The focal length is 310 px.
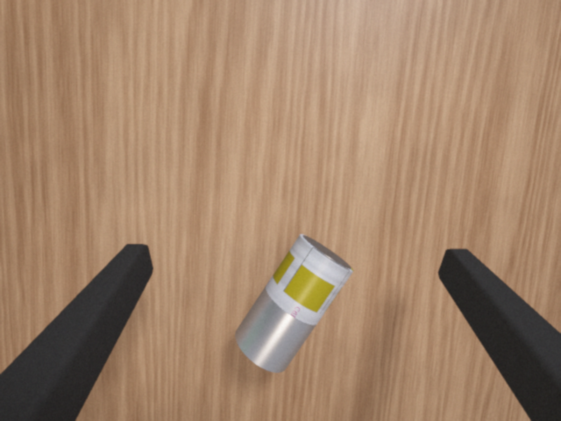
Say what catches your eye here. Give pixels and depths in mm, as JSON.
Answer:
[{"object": "battery", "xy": [292, 304], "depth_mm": 117}]

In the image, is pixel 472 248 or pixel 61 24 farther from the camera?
pixel 472 248

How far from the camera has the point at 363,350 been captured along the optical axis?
0.149 m

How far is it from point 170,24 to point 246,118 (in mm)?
47

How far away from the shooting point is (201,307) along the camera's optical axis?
0.142 m

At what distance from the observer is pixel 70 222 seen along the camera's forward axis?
13.4 cm

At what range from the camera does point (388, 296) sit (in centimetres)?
14.5

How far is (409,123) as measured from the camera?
0.135m

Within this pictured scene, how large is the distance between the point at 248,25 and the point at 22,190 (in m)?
0.117

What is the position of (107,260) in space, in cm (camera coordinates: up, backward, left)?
(-2.2, -13.7, 7.6)

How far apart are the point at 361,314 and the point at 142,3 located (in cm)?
16.2

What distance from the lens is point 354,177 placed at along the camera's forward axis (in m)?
0.137

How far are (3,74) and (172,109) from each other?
0.221 ft

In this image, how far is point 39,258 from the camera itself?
0.136 meters

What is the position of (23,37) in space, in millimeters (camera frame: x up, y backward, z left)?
(69, -124, 102)

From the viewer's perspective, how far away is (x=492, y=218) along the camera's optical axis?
0.143 metres
